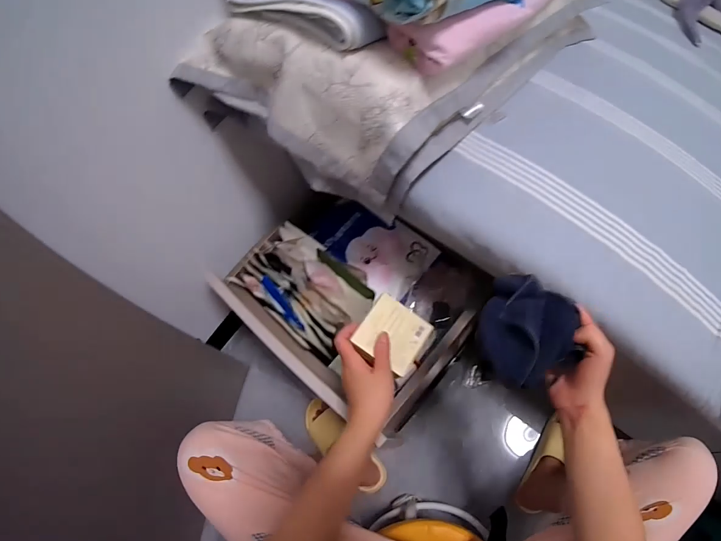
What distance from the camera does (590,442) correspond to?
0.293 metres

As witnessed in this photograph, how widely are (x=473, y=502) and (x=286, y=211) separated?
30.35 inches

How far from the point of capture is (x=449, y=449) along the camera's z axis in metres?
0.787

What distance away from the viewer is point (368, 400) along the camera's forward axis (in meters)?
0.428

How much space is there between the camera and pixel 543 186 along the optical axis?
0.452 metres

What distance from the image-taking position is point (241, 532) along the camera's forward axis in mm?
366

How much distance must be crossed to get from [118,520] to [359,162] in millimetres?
920

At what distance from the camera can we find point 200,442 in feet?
1.355

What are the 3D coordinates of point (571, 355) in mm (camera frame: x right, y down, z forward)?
(208, 82, 322)

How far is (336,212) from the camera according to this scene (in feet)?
2.679

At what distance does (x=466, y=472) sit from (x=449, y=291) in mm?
423

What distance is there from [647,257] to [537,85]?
1.161 ft

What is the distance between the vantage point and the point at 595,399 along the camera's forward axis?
30.0 centimetres

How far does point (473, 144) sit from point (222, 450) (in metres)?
0.537

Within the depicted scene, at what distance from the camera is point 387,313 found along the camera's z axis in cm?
49.1

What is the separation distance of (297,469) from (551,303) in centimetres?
39.8

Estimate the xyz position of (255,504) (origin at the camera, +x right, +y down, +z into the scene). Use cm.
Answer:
(-13.6, 27.6, 37.6)

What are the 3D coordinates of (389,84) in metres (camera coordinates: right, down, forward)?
(0.028, -0.218, 0.400)
